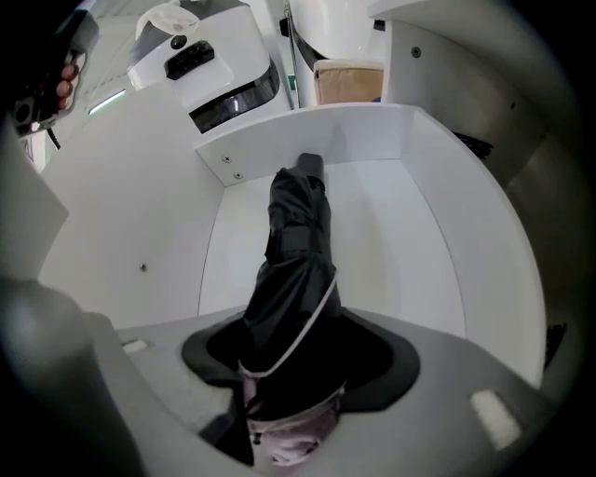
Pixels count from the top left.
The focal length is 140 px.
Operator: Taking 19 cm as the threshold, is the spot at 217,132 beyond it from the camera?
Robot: yes
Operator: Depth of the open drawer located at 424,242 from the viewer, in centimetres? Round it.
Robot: The open drawer located at 424,242 lies at roughly 13 cm from the camera.
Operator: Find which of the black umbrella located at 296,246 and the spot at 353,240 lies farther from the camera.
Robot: From the camera's viewpoint, the farther of the black umbrella located at 296,246 and the spot at 353,240 is the spot at 353,240.
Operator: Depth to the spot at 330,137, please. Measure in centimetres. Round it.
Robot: The spot at 330,137 has a depth from the camera of 16 cm.
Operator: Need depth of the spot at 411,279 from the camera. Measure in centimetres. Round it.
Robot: Along the camera's viewing axis, the spot at 411,279 is 12 cm out.
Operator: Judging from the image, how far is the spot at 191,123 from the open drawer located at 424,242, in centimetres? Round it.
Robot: The spot at 191,123 and the open drawer located at 424,242 are 33 cm apart.
